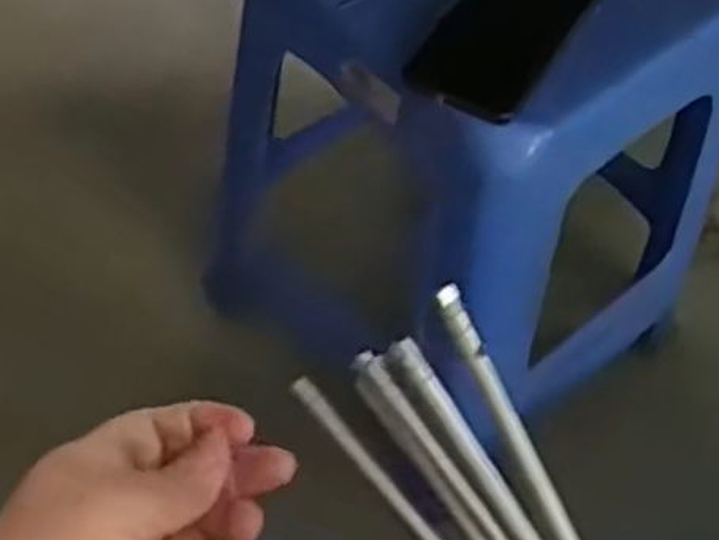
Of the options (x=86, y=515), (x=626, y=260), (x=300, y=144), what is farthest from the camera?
(x=626, y=260)

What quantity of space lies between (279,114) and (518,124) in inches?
14.27

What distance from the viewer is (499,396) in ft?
1.135

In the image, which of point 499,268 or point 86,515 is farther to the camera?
point 499,268

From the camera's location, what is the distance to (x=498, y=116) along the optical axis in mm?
633

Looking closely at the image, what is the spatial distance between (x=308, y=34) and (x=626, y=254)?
502 mm

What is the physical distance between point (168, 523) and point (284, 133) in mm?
633

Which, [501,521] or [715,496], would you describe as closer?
[501,521]

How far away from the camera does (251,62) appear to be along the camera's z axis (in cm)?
81.1

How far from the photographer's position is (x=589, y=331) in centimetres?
87.8

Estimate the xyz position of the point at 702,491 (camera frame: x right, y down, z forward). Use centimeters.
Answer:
(50.8, 32.8, 155.4)

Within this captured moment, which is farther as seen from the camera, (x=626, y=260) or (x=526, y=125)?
(x=626, y=260)

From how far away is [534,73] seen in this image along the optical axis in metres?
0.644

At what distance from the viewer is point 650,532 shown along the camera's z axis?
5.181 ft

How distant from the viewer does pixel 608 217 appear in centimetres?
110.0

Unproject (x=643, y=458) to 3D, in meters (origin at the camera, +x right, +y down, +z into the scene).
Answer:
(0.435, 0.289, 1.607)

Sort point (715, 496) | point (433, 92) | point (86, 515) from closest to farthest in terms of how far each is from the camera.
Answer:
point (86, 515) → point (433, 92) → point (715, 496)

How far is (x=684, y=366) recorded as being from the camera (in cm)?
158.7

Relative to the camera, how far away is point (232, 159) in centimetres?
89.9

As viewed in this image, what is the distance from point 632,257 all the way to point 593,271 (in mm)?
45

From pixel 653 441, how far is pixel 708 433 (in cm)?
8.5

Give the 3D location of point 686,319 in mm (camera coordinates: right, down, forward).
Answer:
(496, 74, 1586)

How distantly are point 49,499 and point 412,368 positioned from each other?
12.5 cm
